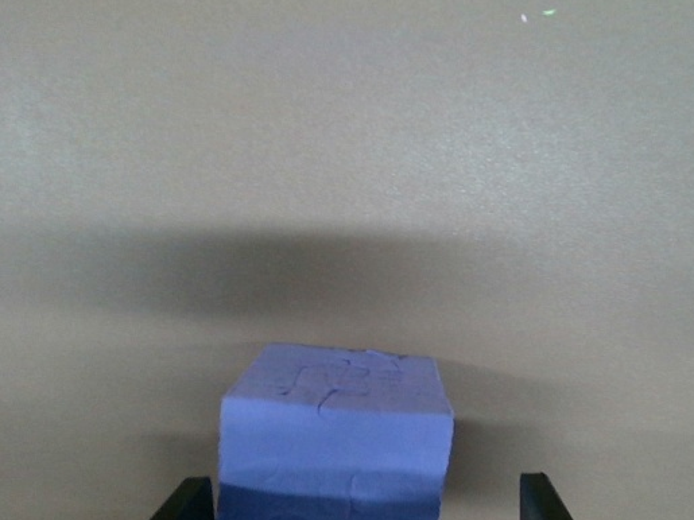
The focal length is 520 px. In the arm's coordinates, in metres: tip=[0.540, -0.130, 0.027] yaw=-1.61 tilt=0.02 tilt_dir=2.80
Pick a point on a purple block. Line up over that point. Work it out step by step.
Purple block: at (332, 454)
Going straight down, the gripper lands at: (367, 482)
Offset right in the picture ≈ -0.007 m
Offset up in the picture ≈ 0.022 m
Picture right, in the arm's axes = (cos(yaw), sin(yaw)) = (cos(-1.61), sin(-1.61)) = (-0.039, -0.999)
Picture up, in the arm's axes = (-sin(yaw), cos(yaw)) = (0.999, -0.039)
Move = offset right · picture right + offset up · picture up = -0.007 · (-0.039, -0.999) + 0.022 · (0.999, -0.039) = (0.022, 0.006) m
Goal = tip + move = (0.540, -0.130) + (0.022, 0.006) = (0.562, -0.124) m
Length of the move = √(0.022² + 0.006²) = 0.023 m
Lined up already (within 0.02 m)? 0.023 ≥ 0.02, so no
